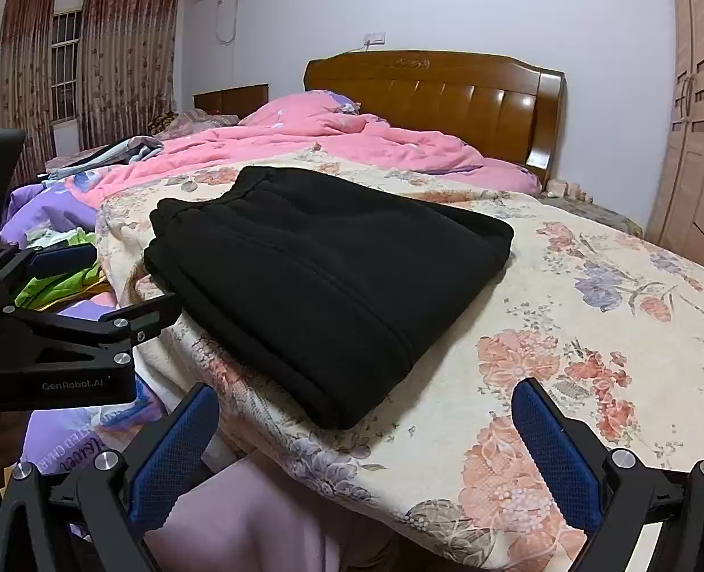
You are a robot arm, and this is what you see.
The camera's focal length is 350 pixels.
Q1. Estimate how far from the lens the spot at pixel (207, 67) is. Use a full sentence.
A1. The spot at pixel (207, 67) lies at roughly 311.2 cm from the camera.

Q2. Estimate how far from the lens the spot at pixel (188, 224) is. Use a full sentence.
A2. The spot at pixel (188, 224) lies at roughly 27.5 cm from the camera.

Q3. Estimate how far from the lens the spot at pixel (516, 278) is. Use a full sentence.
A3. The spot at pixel (516, 278) lies at roughly 32.9 cm from the camera.

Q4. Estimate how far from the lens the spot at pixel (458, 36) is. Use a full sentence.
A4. The spot at pixel (458, 36) lies at roughly 161.1 cm from the camera.

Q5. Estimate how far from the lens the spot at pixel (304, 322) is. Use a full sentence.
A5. The spot at pixel (304, 322) lies at roughly 20.7 cm from the camera.

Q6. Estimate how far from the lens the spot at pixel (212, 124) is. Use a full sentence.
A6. The spot at pixel (212, 124) lies at roughly 280.8 cm from the camera.

